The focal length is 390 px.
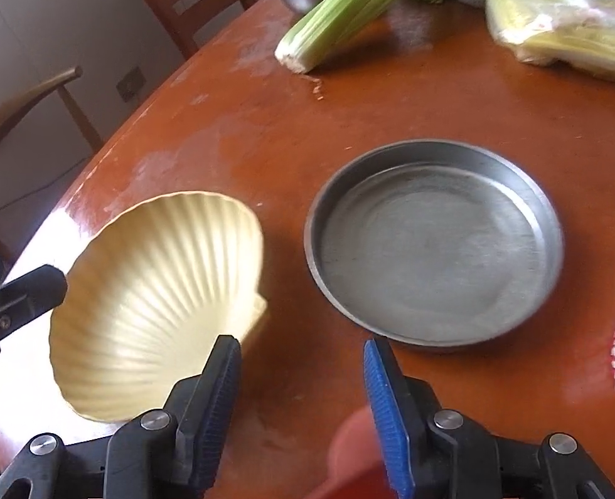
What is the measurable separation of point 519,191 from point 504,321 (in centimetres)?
8.3

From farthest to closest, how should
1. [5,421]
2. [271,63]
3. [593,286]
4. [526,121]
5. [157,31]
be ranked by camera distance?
[157,31], [271,63], [526,121], [5,421], [593,286]

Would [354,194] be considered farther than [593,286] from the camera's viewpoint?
Yes

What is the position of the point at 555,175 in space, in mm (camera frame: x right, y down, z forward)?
(169, -50, 223)

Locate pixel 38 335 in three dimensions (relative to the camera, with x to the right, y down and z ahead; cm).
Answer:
(-20.2, 6.5, 23.5)

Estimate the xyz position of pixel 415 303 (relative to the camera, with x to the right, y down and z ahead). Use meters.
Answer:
(0.056, 0.028, 0.194)

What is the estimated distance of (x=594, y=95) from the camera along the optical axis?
0.860 ft

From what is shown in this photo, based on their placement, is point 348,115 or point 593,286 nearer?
point 593,286

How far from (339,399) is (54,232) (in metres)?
0.288

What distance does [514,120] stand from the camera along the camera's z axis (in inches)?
10.20

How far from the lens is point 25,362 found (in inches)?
8.76

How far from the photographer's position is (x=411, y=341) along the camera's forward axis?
161 mm

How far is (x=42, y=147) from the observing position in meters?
0.820

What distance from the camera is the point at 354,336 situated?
19.2 centimetres

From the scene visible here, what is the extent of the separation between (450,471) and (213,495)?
5.52 inches

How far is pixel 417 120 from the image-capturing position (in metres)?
0.278

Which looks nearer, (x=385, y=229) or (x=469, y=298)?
(x=469, y=298)

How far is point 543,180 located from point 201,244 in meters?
0.227

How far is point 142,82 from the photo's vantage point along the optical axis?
1.126 metres

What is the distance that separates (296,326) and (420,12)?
414mm

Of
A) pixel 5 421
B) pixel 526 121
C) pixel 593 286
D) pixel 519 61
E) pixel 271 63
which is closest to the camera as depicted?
pixel 593 286

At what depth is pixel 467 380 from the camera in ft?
0.545

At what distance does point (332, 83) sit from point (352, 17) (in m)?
0.071
